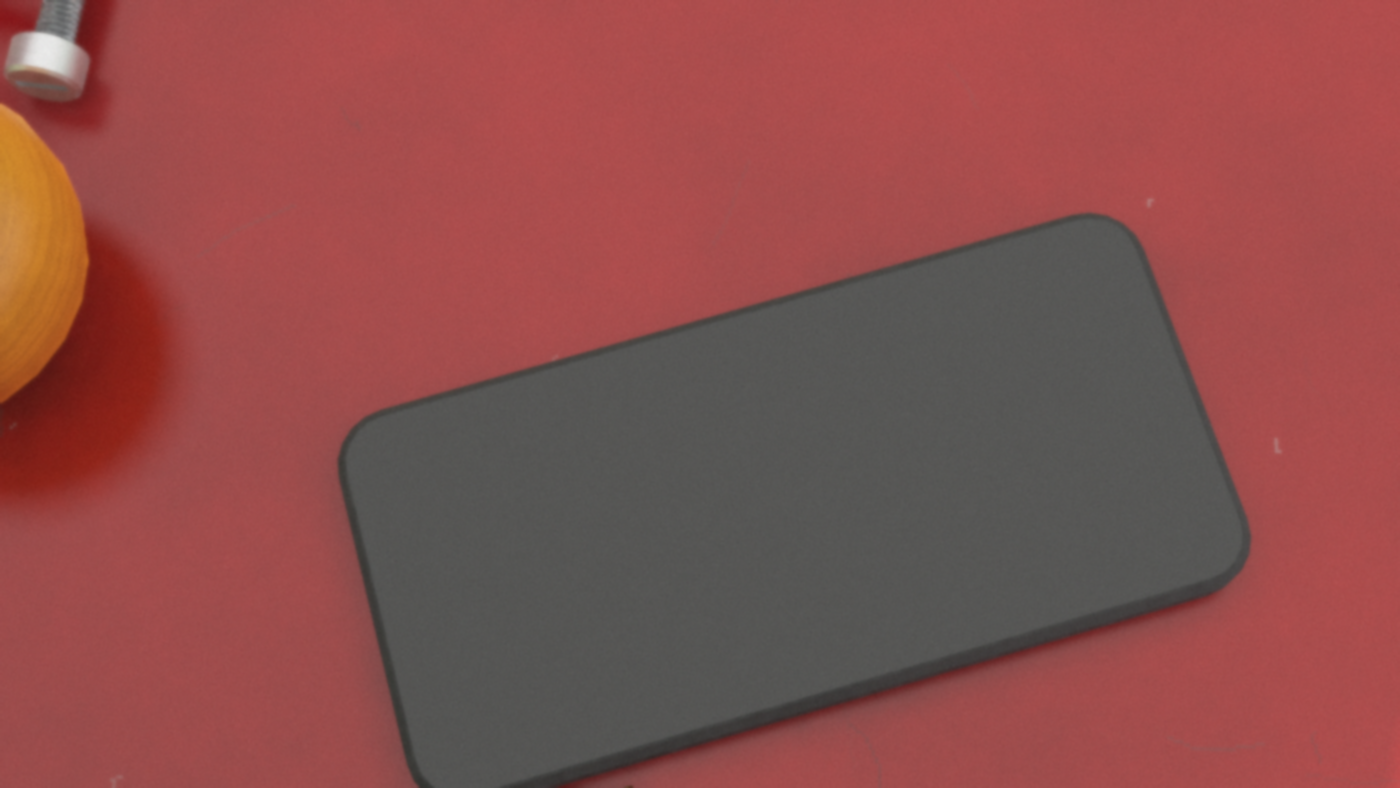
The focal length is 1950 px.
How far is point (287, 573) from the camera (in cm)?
36.6
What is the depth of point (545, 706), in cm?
34.8
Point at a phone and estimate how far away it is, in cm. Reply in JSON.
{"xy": [786, 507], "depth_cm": 35.8}
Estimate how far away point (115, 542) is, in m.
0.369
